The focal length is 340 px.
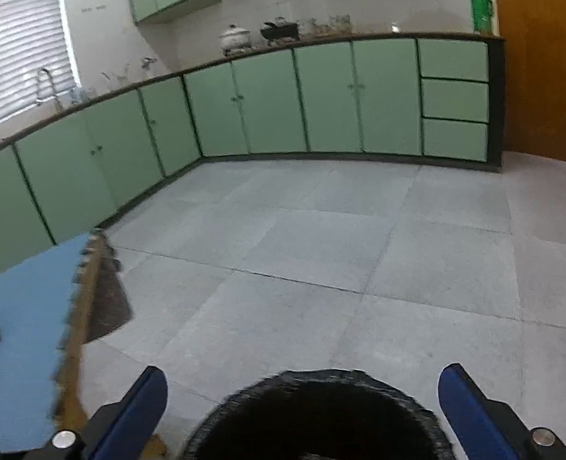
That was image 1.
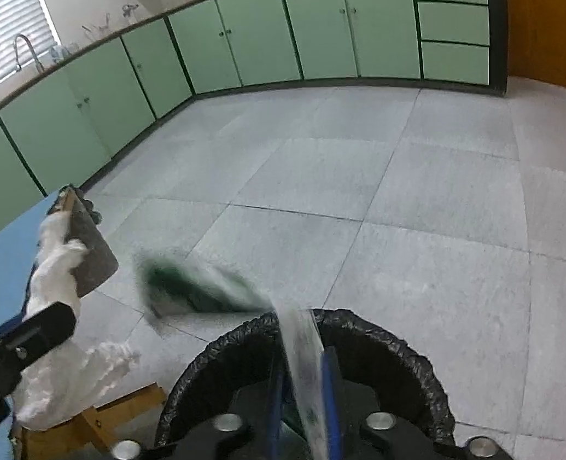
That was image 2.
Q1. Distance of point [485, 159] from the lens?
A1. 42.0 inches

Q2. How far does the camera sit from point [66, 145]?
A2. 63.7 inches

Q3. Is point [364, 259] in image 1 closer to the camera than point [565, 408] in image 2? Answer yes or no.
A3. no

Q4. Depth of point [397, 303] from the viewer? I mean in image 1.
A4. 36.5 inches

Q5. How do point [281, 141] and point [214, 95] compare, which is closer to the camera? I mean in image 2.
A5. point [281, 141]

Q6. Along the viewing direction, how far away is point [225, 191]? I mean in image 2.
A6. 50.6 inches

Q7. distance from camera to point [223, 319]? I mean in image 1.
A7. 39.8 inches

